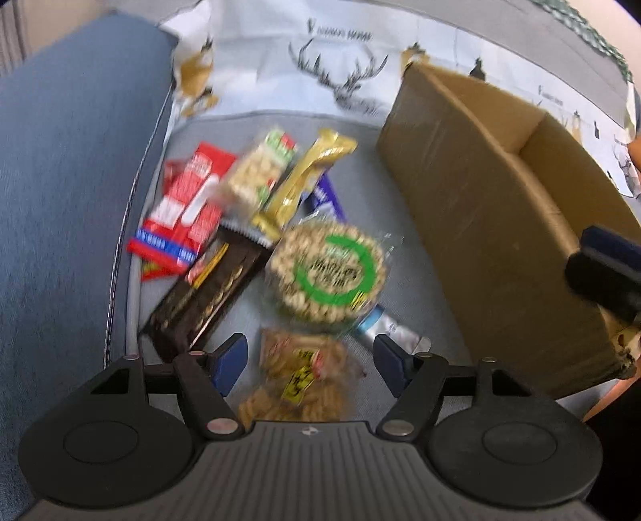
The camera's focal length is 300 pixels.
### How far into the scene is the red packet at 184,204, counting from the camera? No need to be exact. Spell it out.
two hundred thirty-seven millimetres

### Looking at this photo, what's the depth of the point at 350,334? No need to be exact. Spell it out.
two hundred ten millimetres

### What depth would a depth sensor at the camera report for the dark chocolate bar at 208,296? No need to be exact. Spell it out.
two hundred three millimetres

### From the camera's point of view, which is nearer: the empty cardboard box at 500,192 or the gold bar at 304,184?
the empty cardboard box

